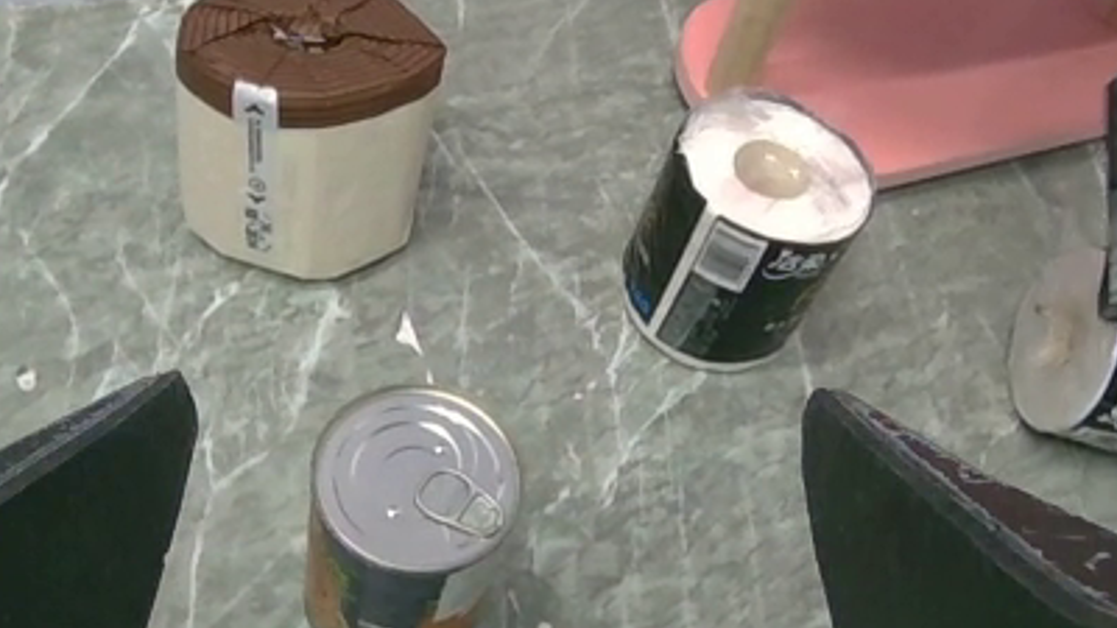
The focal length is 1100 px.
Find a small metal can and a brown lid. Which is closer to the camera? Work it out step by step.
Small metal can: at (417, 470), depth: about 38.4 cm
Brown lid: at (325, 37), depth: about 50.6 cm
Depths: 38.4 < 50.6
Closer to the camera: small metal can
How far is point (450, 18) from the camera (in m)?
0.714
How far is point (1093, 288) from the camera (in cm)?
55.6
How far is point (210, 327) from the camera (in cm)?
53.0
